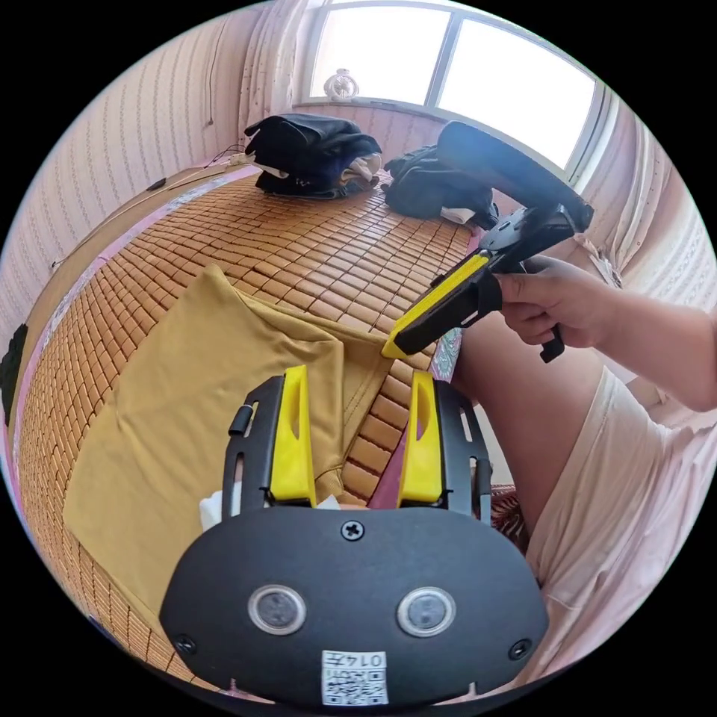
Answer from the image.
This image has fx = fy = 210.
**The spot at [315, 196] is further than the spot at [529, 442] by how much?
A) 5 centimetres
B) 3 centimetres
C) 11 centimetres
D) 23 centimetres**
D

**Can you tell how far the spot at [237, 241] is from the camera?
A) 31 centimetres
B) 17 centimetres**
A

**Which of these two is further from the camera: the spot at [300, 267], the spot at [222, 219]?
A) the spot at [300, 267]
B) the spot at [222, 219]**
B

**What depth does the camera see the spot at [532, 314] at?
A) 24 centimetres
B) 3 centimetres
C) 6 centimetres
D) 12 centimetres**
D

